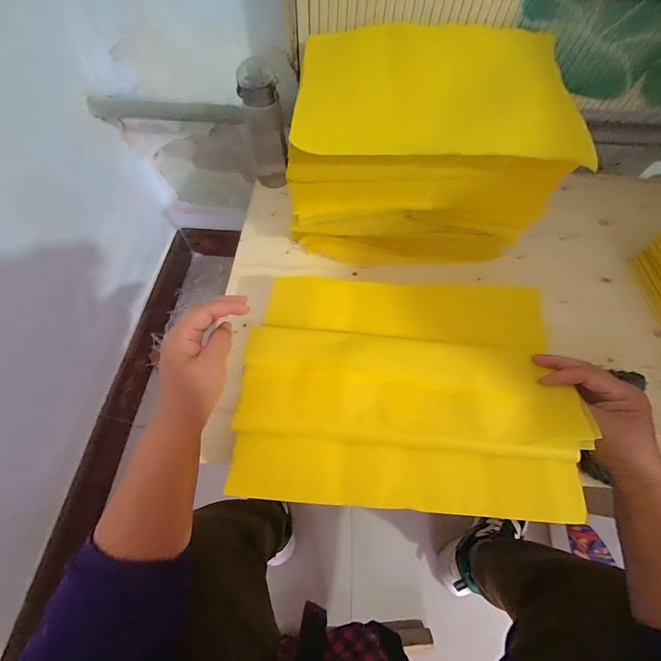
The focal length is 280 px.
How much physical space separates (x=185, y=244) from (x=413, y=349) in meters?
0.985

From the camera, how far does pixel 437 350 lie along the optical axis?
12.53 inches

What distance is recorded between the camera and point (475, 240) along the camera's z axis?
1.524 feet

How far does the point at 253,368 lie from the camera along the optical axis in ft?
1.029

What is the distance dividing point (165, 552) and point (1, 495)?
52.4cm

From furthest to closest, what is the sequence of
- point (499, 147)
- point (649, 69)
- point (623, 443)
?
point (649, 69) → point (499, 147) → point (623, 443)

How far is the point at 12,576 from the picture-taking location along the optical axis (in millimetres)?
503

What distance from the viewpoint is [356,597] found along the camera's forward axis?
623mm

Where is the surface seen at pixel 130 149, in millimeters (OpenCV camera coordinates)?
(-506, -456, 713)

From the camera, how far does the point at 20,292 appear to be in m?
0.505

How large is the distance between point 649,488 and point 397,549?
22.71 inches

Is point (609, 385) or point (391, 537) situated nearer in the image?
point (609, 385)

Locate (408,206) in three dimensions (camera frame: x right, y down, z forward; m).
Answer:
(0.115, -0.184, 0.421)

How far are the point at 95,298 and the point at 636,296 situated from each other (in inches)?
42.72

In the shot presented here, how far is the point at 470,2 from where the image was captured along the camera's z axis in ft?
1.407

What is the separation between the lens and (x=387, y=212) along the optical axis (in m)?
0.435

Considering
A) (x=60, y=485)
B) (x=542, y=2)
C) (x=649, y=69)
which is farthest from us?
(x=60, y=485)

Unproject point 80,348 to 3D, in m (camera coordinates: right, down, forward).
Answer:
(-0.555, 0.040, 0.627)

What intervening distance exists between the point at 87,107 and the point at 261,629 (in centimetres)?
96.6

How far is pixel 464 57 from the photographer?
0.359 metres

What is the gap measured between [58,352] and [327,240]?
59.8 centimetres

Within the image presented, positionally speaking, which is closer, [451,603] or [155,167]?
[451,603]

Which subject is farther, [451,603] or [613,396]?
[451,603]
